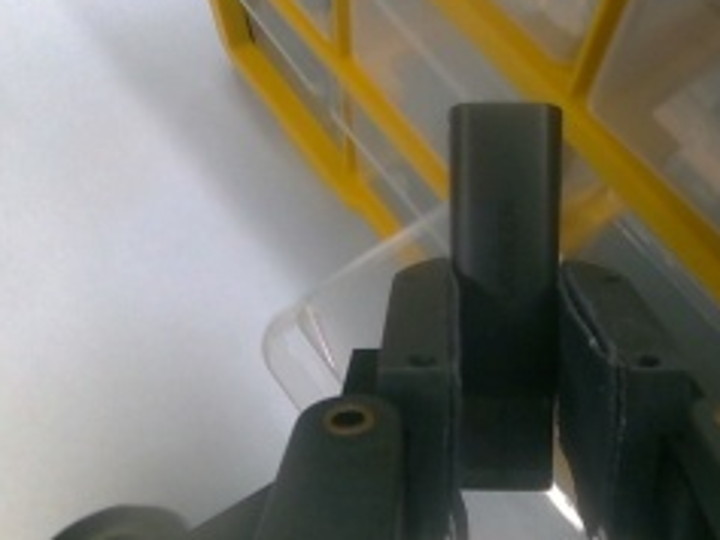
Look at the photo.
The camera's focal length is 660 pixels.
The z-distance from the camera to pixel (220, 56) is 46.3 cm.
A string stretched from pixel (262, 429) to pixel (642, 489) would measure 30.3 cm.
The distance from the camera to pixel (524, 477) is 9.1 cm.
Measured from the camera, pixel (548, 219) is 9.2 cm away.
